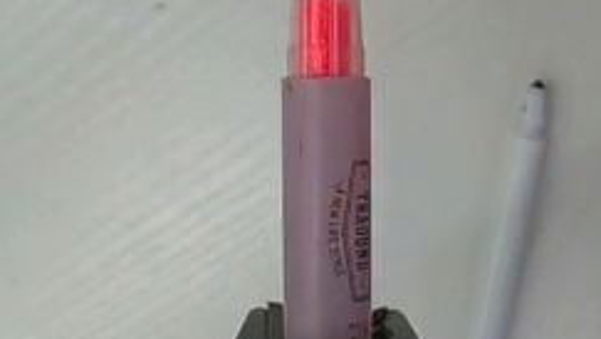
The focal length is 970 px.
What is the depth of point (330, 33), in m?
0.11
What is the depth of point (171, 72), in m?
0.24
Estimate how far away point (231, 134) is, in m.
0.25
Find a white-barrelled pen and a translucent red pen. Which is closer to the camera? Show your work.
White-barrelled pen: at (528, 154), depth: about 24.0 cm
Translucent red pen: at (325, 87), depth: about 11.4 cm
Comparison: 11.4 < 24.0
Answer: translucent red pen
